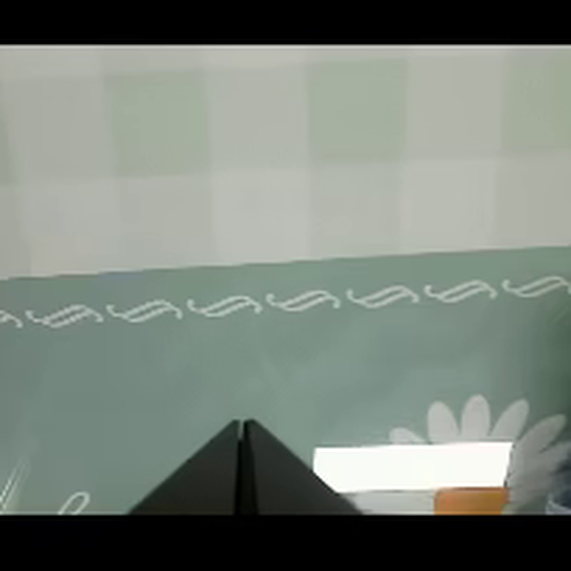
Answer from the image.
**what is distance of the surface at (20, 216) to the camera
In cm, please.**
Somewhere near 28.1 centimeters.

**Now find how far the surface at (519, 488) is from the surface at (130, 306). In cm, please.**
Just about 23.1 centimeters.

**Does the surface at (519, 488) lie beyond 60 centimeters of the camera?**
No.

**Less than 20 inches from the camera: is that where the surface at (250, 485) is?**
Yes.

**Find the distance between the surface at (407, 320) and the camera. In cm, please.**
I'd estimate 32.0 centimeters.

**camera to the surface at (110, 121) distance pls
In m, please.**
The depth is 0.274 meters.

